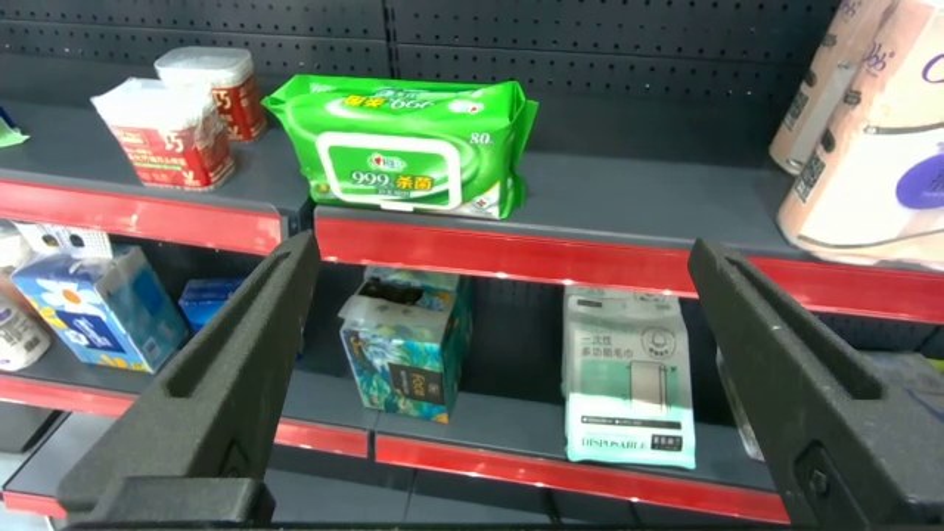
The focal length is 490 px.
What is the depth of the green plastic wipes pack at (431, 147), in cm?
38.7
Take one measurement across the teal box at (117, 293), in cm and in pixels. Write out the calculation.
Physical span ~ 16.2 cm
Edges: (64, 339), (149, 267)
Apparent span = sqrt((149 - 64)**2 + (339 - 267)**2) = 111 px
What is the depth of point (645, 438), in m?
0.648
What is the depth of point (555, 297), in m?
0.855
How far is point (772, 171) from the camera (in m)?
0.490
